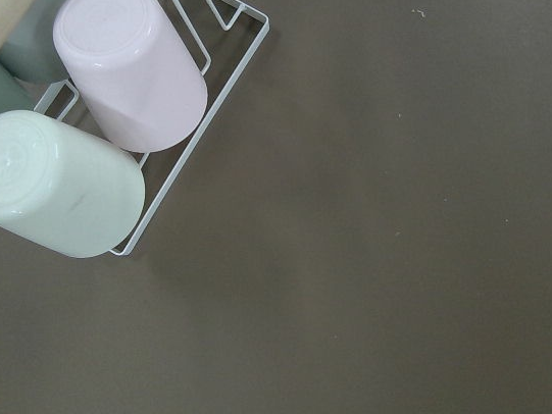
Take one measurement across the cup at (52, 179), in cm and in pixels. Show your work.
Physical size ≈ 6.3 cm
Endpoints: (27, 239), (75, 127)
Size in the image = √((75 - 27)² + (239 - 127)²) = 122 px
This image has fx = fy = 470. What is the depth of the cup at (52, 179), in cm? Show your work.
Distance from the camera = focal length · physical size / size in the image = 470 · 6.3 / 122 = 24.3 cm
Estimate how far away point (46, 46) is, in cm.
28.6
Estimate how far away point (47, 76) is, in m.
0.31
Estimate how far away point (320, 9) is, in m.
0.41
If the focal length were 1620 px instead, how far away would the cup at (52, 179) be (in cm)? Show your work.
Distance from the camera = focal length · physical size / size in the image = 1620 · 6.3 / 122 = 83.7 cm
